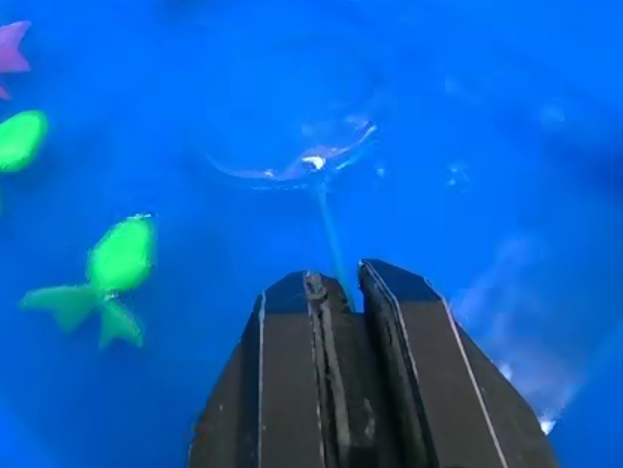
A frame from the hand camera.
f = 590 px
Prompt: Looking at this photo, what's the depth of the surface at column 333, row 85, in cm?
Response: 18 cm

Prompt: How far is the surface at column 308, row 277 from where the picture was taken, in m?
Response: 0.09 m

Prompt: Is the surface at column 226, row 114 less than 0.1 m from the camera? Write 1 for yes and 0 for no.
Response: 0

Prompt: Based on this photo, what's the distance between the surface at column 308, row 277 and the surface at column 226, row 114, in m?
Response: 0.11 m

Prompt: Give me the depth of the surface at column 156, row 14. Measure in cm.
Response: 20 cm

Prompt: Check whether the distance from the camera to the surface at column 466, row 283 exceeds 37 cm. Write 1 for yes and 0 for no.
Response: 0

